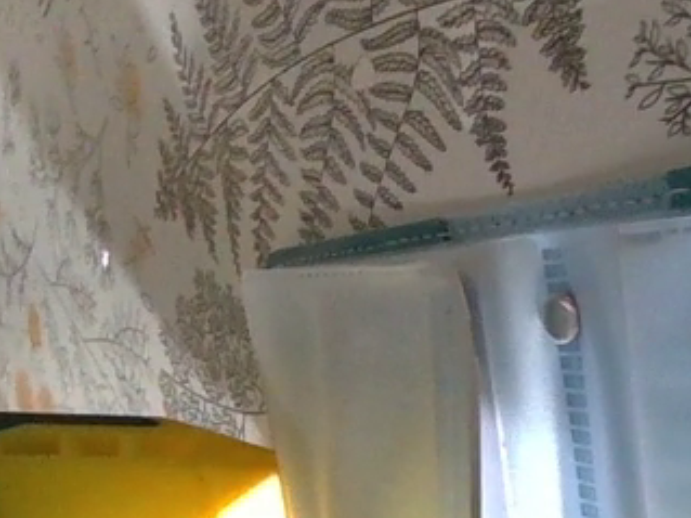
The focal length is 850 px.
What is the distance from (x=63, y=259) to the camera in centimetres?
32.3

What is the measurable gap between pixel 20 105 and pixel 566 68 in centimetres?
29.0

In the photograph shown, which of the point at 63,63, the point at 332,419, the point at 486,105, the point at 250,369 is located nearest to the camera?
the point at 486,105

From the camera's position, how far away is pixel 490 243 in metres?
0.121

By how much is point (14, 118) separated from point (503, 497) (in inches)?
11.84

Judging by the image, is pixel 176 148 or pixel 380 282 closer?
pixel 380 282

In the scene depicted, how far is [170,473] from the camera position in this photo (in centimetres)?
16.4

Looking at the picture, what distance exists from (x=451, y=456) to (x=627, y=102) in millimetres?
58

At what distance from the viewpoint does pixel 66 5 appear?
28.6 centimetres

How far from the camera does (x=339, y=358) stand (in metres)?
0.149

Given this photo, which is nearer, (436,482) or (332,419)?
(436,482)

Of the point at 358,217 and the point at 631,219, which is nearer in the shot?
the point at 631,219

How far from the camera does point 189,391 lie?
0.233 metres

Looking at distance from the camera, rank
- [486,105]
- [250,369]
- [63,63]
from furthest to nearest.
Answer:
[63,63] > [250,369] > [486,105]

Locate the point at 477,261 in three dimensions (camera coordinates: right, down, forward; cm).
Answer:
(1.9, 0.0, 12.3)

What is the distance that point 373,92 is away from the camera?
0.476 feet

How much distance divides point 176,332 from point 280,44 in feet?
0.315

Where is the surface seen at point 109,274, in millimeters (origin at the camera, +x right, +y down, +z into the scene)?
(-74, 5, 280)

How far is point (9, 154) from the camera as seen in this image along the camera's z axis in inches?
14.77

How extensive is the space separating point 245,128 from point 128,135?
0.073 m

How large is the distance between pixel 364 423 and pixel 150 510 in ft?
0.163

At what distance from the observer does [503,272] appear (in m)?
0.118

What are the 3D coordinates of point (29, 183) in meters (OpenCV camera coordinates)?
(-0.123, -0.029, 0.352)
